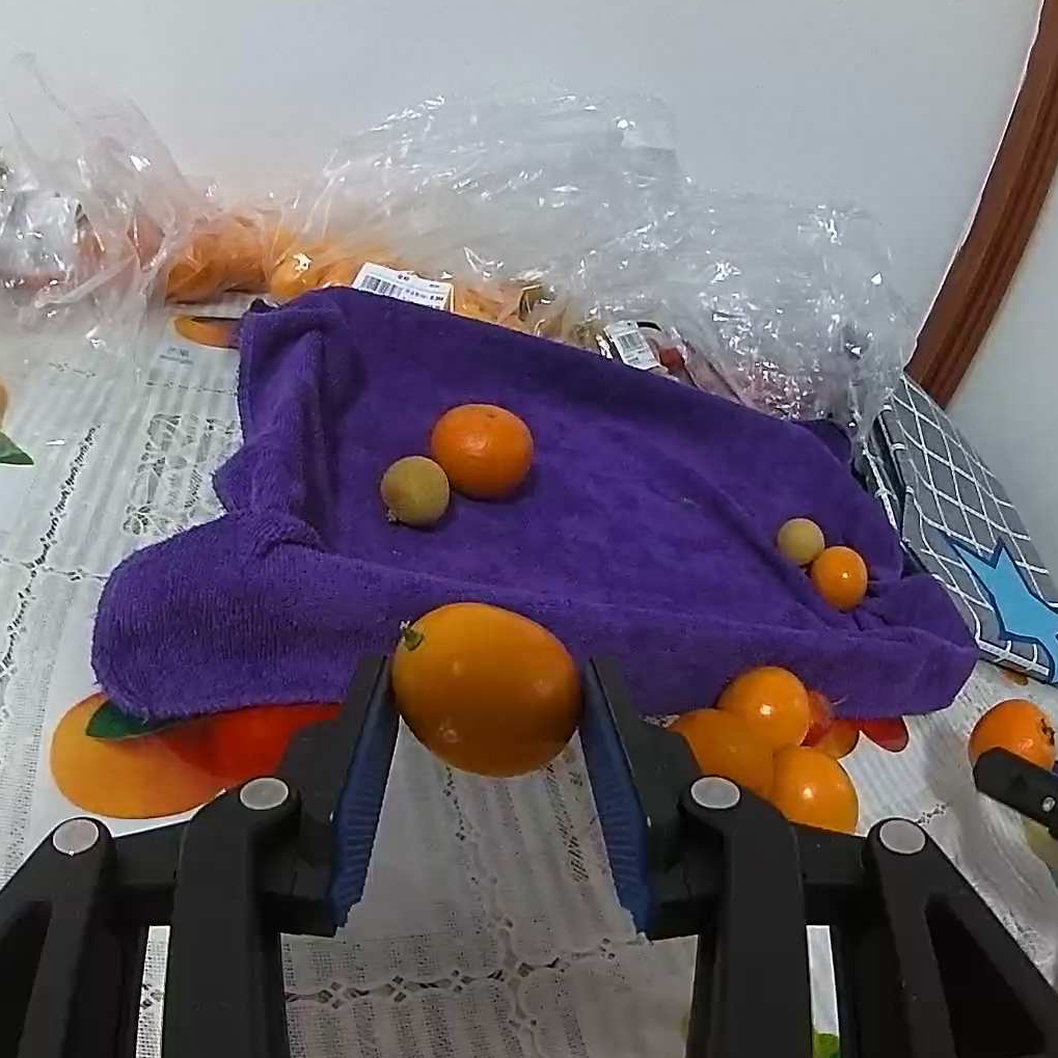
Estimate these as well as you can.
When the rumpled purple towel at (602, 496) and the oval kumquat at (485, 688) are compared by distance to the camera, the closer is the oval kumquat.
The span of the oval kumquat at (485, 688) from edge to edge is 1.4 inches.
